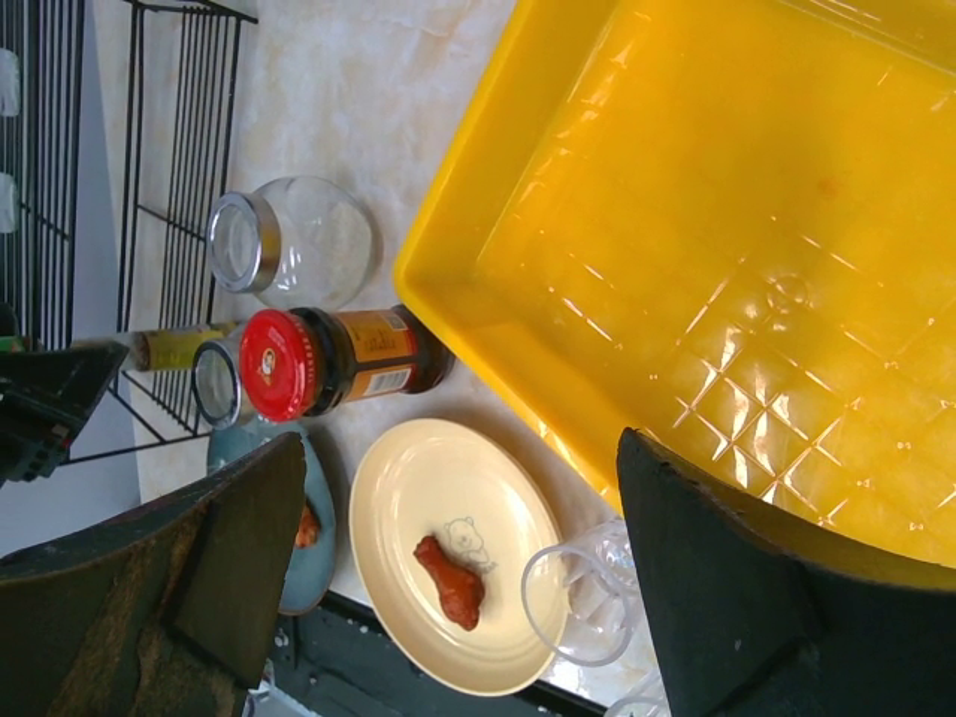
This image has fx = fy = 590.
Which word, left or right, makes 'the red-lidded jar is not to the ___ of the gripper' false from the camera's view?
left
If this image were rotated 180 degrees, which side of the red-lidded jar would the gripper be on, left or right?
left
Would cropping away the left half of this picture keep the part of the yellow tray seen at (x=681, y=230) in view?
yes
